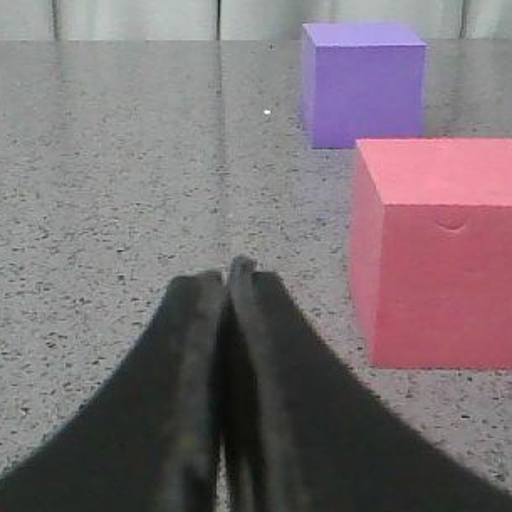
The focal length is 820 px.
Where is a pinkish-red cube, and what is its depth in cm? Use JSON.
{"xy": [462, 224], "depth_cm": 25.5}
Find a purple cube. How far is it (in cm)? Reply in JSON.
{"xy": [361, 66], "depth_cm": 44.9}
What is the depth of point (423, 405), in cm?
25.6
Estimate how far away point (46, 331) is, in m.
0.295
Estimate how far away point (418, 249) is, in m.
0.259
